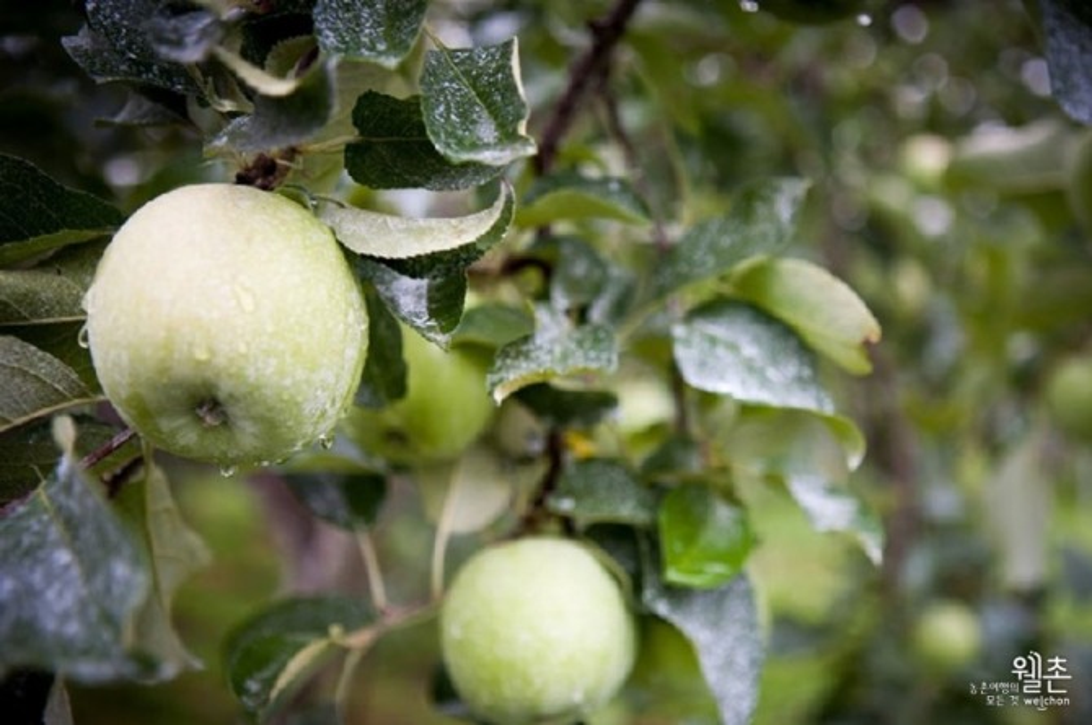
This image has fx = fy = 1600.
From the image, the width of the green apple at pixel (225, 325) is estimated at 7.1 centimetres.
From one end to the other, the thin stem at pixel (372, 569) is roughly 3.1 centimetres.
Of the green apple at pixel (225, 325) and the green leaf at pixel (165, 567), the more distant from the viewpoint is the green leaf.
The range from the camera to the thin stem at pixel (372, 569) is 57.8 centimetres.
